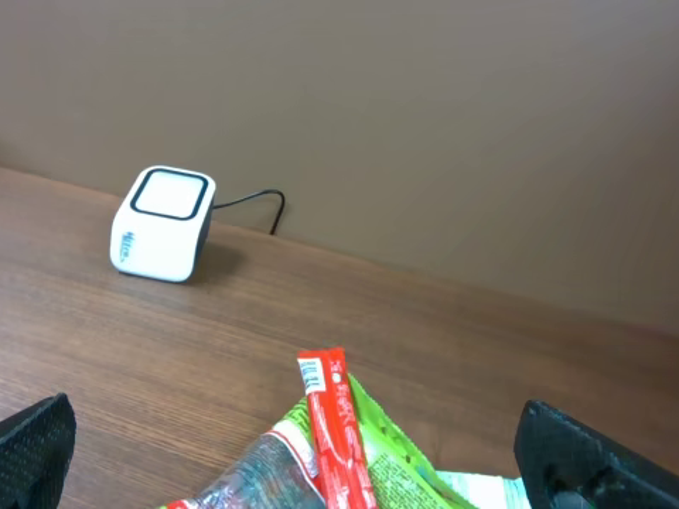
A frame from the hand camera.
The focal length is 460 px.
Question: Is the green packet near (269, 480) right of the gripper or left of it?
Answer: left

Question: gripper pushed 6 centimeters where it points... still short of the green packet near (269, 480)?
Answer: yes

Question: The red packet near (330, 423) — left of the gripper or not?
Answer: no

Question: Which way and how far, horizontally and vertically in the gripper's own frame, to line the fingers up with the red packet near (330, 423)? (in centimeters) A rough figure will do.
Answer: right by 2 centimeters / down by 14 centimeters

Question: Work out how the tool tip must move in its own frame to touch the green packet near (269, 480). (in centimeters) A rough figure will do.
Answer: left by 2 centimeters / down by 16 centimeters / forward by 11 centimeters

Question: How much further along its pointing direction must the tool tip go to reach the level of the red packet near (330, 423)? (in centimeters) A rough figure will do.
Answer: 14 centimeters

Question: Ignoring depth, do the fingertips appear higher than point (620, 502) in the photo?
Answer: yes

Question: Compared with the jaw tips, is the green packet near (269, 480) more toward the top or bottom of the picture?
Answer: bottom

